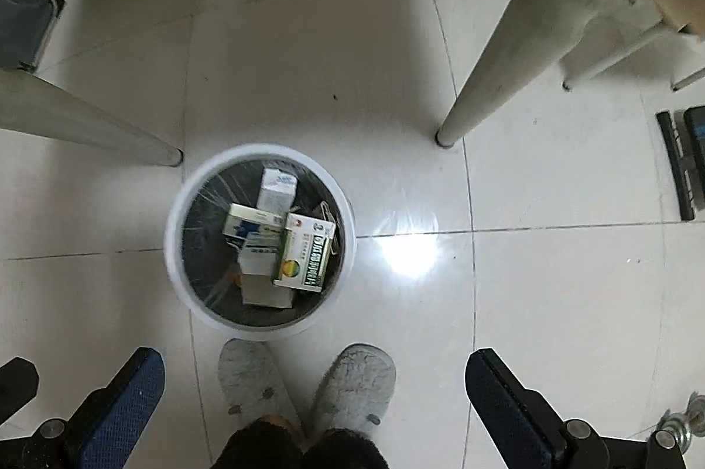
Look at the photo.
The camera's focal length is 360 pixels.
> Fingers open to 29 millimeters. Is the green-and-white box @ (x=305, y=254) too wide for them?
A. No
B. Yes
B.
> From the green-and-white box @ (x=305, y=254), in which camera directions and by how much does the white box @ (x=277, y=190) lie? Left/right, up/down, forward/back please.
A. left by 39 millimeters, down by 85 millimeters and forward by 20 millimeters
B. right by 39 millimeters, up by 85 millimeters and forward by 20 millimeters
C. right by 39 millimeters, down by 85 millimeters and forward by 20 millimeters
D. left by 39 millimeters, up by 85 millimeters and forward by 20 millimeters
D.
